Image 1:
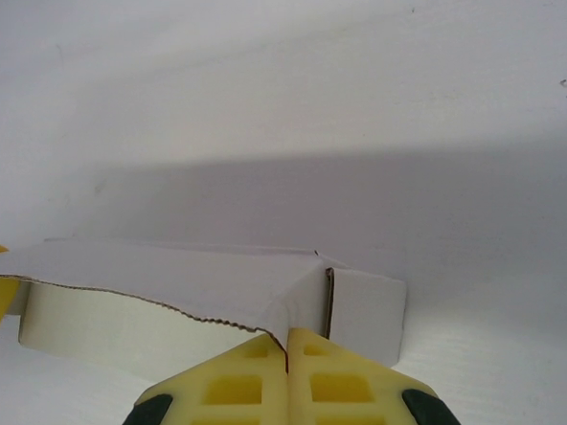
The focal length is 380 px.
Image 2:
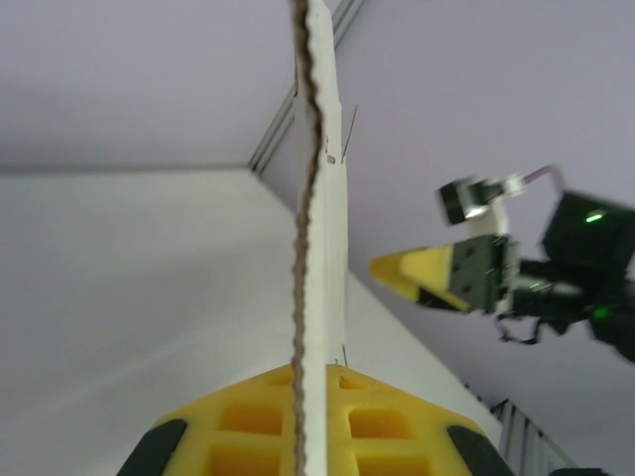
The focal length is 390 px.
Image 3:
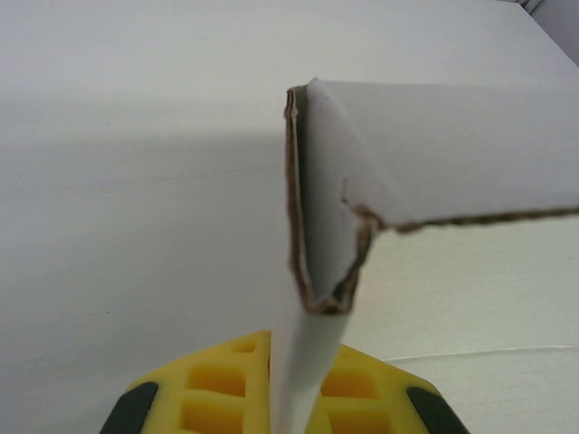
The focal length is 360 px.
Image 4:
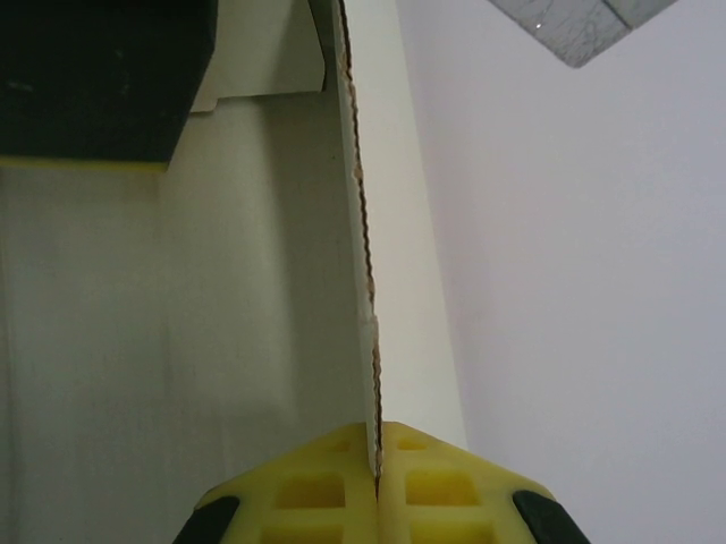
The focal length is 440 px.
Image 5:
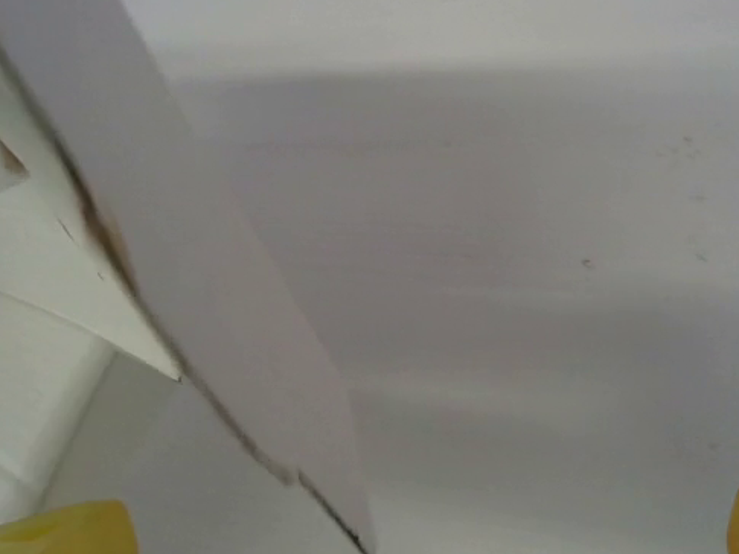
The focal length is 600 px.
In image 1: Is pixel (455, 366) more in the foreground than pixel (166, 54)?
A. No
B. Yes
B
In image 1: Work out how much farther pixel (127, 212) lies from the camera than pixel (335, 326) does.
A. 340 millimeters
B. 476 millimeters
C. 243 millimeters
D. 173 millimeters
D
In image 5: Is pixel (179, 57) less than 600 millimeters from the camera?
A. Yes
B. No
A
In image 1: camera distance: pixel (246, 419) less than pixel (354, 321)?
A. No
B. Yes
B
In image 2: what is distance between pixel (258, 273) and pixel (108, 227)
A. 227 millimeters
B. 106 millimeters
A
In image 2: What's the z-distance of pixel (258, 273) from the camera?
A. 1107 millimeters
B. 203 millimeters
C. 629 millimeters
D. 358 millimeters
C
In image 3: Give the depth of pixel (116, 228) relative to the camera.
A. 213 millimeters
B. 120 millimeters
A
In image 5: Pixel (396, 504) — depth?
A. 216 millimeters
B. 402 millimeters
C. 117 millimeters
A
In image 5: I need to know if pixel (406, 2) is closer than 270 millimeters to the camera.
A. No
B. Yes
A
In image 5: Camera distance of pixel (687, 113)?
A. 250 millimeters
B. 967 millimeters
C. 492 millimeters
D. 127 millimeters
A
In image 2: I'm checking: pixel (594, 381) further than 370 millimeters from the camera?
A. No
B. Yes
B
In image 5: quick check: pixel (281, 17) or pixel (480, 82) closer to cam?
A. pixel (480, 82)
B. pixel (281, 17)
A
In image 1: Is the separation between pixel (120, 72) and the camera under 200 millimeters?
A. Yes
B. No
B
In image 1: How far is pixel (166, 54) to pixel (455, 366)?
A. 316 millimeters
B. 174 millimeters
A
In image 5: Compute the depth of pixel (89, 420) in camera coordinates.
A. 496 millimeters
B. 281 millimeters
B
